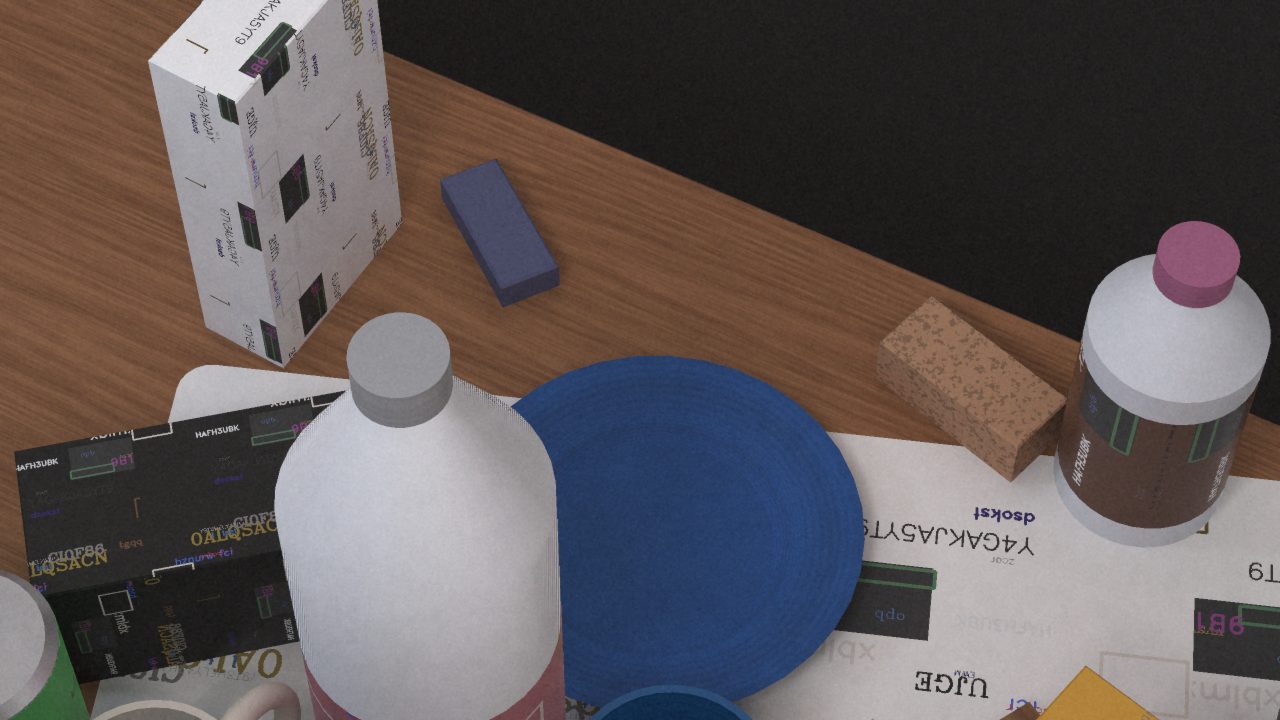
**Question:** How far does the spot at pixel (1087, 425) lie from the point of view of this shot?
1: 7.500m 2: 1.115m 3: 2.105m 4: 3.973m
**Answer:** 2

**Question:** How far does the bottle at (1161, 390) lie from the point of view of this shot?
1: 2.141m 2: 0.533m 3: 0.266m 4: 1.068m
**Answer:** 4

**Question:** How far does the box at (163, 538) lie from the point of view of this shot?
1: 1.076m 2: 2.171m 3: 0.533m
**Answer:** 1

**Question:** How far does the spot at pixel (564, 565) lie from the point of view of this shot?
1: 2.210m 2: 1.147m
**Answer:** 2

